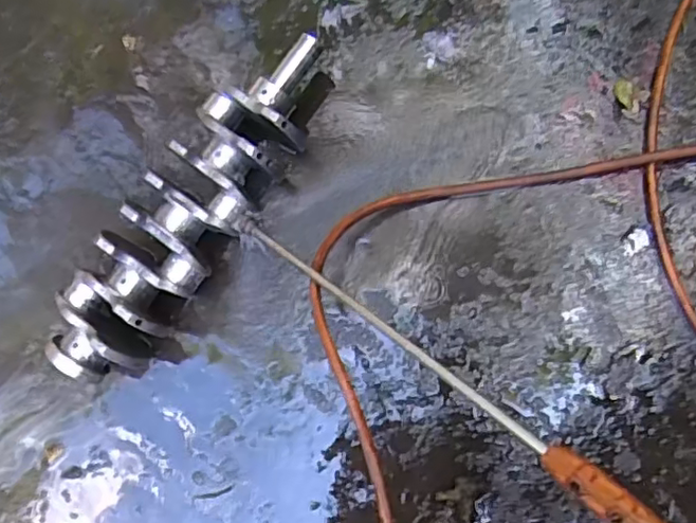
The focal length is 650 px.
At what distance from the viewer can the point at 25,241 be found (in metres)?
1.002

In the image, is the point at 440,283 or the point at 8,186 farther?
the point at 8,186

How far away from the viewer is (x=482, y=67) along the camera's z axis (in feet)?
3.007

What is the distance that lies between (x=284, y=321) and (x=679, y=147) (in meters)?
0.584

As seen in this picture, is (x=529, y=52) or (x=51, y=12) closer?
(x=529, y=52)

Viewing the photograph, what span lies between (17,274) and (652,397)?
93.4 cm

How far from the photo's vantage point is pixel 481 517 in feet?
2.793

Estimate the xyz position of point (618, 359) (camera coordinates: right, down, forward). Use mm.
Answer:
(357, 129, 852)

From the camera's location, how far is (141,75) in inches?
39.59

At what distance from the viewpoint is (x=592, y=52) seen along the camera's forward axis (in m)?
0.902

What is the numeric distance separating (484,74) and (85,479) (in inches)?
32.50

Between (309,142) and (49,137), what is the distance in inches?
16.40

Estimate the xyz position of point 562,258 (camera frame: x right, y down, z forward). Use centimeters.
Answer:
(29.4, -0.4, 88.6)

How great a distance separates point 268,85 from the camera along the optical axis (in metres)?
0.876

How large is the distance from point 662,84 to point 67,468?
1.008 m

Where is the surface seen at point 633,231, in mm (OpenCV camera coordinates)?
(380, -40, 861)

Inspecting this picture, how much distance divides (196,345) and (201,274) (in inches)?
4.85

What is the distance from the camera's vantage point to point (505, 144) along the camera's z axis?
2.966ft

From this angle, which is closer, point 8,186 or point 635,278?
point 635,278

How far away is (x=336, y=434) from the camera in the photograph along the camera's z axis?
0.900 metres

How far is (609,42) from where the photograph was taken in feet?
2.959
